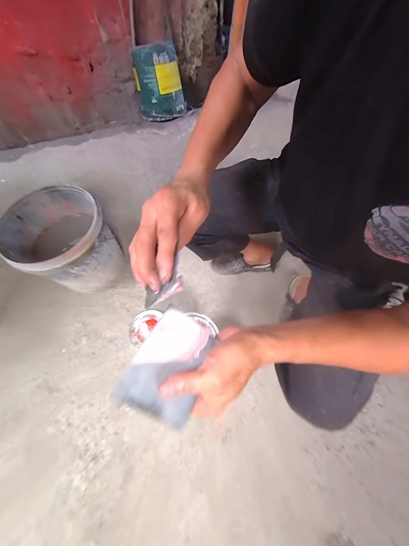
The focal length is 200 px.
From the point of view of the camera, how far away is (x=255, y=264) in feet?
2.684

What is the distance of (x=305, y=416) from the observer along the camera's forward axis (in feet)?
1.371

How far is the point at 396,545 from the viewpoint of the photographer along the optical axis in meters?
0.517

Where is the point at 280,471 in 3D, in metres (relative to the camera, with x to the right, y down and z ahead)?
(0.228, 0.599, 0.620)

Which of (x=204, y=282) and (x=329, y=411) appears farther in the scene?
(x=204, y=282)

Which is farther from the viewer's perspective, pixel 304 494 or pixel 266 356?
pixel 304 494

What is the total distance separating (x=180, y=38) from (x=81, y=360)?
1.745 meters

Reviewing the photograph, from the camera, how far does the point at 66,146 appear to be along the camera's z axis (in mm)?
1103

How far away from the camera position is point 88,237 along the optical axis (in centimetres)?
58.2

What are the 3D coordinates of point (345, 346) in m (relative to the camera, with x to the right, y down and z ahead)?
(0.174, 0.091, 0.254)

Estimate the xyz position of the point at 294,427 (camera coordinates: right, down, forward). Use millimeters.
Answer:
(295, 506, 675)

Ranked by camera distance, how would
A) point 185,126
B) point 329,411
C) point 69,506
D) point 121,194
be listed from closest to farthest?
point 329,411, point 69,506, point 121,194, point 185,126

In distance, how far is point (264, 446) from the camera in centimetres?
65.4

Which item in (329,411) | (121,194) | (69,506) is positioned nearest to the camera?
(329,411)

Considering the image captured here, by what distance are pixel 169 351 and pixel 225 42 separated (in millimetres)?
1823

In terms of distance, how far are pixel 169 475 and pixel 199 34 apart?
6.771 ft

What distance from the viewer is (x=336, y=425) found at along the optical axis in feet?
1.278

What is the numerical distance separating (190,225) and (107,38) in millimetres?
1495

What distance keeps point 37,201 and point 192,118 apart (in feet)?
3.524

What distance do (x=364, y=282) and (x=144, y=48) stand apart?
1.484 metres

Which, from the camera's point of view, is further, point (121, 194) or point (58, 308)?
point (121, 194)

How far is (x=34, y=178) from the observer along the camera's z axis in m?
1.002

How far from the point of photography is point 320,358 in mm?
254
